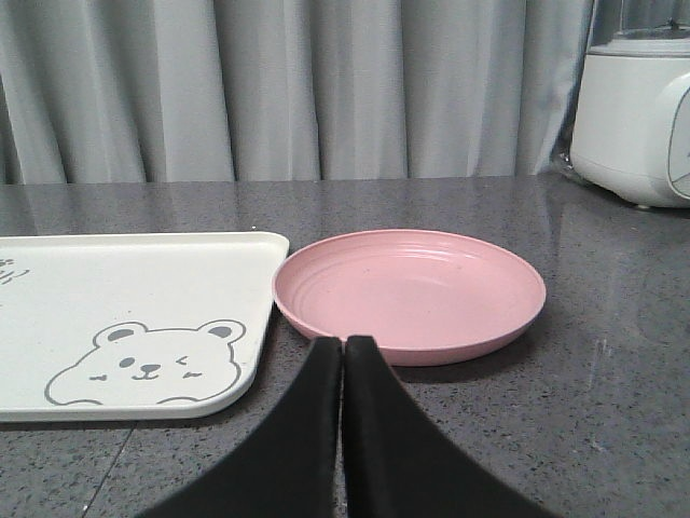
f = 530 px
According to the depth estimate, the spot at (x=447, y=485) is 6.5 centimetres from the camera.
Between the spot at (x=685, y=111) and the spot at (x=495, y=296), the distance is 31.0 centimetres.
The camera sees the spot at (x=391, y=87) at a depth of 73.3 centimetres.
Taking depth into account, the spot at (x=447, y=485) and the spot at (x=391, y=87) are 71.2 centimetres apart.
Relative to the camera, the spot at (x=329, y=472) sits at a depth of 6.8 centimetres.
